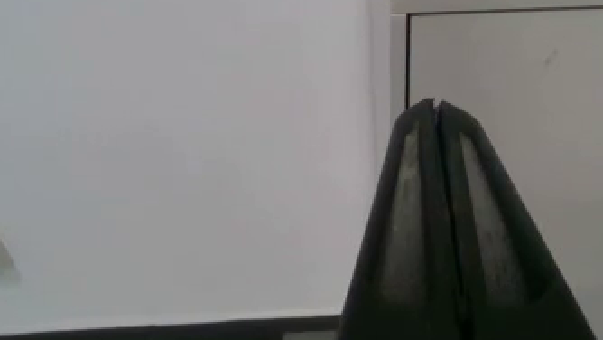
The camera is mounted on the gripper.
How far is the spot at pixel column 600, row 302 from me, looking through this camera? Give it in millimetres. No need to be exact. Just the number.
420
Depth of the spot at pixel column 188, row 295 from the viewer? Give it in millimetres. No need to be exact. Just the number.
797
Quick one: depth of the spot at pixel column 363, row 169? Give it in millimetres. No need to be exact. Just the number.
638
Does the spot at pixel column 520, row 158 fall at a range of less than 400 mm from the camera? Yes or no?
Yes
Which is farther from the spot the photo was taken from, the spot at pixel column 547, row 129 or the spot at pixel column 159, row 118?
spot at pixel column 159, row 118
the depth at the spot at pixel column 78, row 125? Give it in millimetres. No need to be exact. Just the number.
625
